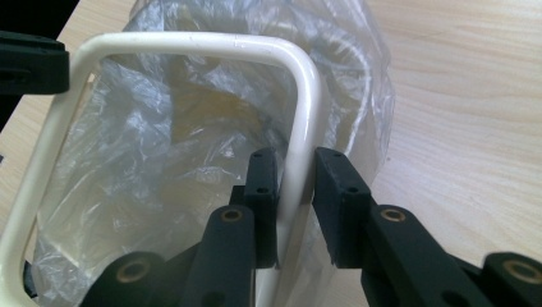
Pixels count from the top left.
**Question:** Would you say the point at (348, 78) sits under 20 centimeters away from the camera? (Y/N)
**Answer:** Y

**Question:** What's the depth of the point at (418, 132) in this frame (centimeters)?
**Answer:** 25.0 centimeters

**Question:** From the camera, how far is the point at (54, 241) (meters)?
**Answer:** 0.161 meters

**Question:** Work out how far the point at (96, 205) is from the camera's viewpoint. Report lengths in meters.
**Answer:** 0.174 meters

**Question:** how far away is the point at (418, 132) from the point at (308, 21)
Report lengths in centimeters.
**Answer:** 16.9 centimeters

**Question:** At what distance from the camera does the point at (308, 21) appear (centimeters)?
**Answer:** 13.6 centimeters

